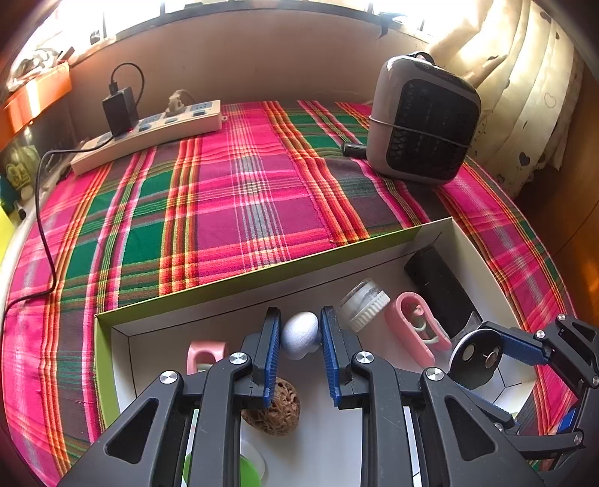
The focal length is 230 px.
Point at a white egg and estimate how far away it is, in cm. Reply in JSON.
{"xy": [300, 333], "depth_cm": 10.6}
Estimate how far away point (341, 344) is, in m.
0.087
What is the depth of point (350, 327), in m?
0.111
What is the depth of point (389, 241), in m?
0.134
